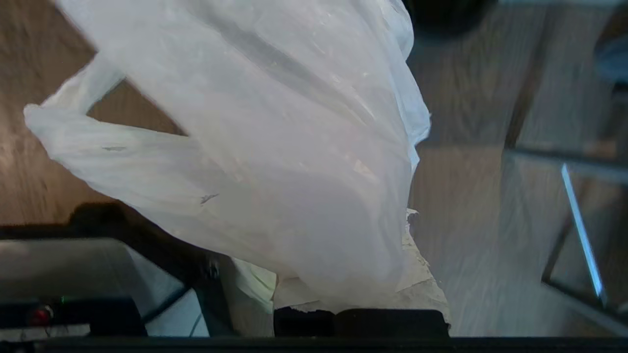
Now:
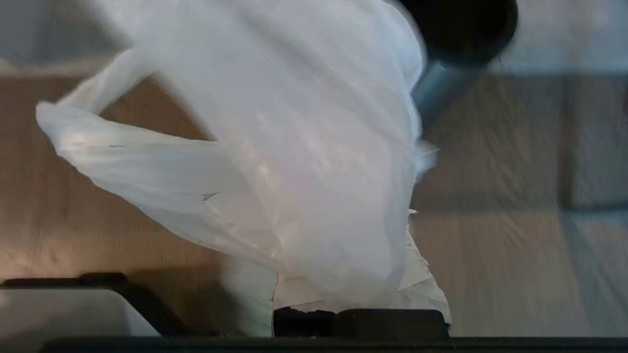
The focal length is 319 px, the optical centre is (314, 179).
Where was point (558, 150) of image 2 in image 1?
[519, 89]
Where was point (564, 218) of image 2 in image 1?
[506, 156]
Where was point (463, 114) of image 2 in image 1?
[438, 50]
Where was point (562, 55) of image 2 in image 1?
out of view
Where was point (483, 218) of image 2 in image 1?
[437, 154]
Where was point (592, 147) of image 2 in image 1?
[552, 87]
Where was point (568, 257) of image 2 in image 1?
[500, 186]
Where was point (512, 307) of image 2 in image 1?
[446, 226]
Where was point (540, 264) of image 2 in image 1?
[476, 192]
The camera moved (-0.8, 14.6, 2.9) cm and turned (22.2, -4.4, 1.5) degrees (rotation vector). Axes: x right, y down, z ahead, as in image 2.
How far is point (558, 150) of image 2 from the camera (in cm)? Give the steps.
In image 1: (519, 89)
Lens distortion: small
With the camera's turn undone = (519, 89) rotated by (-22.2, 4.4, -1.5) degrees = (546, 208)
Disparity in y = 208 - 150 = 58 px
Pixels from centre = 208 - 179 = 29 px
Depth = (focal length * move down - pixels from centre * move ahead) / disparity = (319 * 14.6 - 29 * 2.9) / 58 = (4657.4 - 84.1) / 58 = 4573.3 / 58 = 78.9 cm
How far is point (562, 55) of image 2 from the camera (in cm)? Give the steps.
In image 1: out of view, so can't triangulate
Estimated depth ≈ 86.8 cm
